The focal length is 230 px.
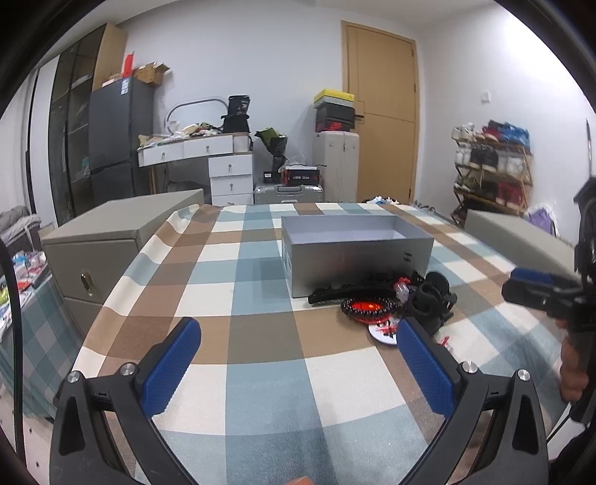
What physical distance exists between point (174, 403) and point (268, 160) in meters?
2.147

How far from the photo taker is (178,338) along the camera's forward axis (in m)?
0.082

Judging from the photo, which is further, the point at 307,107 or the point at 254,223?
the point at 307,107

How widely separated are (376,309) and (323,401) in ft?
0.377

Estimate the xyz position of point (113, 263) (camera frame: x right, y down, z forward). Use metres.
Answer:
(-0.363, 0.016, 0.341)

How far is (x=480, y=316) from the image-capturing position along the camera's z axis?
0.678ft

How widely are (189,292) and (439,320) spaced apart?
0.273 metres

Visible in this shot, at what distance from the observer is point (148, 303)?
0.227 metres

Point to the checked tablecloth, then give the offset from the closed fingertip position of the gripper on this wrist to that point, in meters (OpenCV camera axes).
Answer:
(237, 298), offset (-0.068, 0.014, 0.118)

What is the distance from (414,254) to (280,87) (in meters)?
2.193

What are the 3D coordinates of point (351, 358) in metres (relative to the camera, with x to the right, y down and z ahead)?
(0.044, 0.087, 0.176)

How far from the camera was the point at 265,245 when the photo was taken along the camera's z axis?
385mm

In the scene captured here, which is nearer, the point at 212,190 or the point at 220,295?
the point at 220,295

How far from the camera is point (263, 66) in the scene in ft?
5.309

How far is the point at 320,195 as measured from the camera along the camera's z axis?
1550 mm

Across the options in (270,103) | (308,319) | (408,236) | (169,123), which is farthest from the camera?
(270,103)

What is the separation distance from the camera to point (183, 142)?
1451mm

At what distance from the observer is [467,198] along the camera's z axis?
1.487 metres
